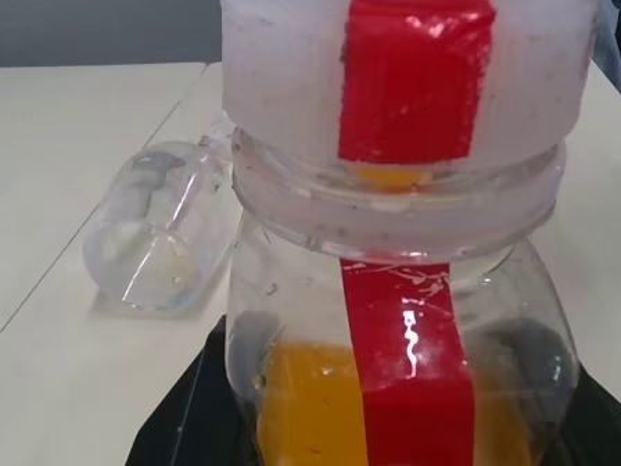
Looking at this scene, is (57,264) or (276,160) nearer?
(276,160)

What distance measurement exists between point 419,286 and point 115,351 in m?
0.228

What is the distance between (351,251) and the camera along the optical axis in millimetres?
60

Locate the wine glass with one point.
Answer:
(162, 226)

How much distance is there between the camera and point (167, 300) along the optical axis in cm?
28.1

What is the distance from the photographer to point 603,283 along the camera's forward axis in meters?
0.270

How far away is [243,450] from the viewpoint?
2.38 inches

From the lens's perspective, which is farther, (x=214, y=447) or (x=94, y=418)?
(x=94, y=418)

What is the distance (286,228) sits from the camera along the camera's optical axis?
0.201 ft

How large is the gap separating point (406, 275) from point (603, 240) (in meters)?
0.284

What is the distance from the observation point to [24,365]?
0.253 metres

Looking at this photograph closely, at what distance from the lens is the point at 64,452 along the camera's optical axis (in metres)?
0.211

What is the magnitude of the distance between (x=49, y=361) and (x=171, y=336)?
0.189 ft

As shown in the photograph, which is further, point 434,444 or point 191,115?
point 191,115

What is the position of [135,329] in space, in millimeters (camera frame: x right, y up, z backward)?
(-86, -48, -268)

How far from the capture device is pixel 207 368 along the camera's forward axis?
7.0 centimetres

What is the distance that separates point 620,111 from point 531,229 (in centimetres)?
47.5

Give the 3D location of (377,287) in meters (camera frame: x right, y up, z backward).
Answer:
(0.007, -0.006, -0.060)
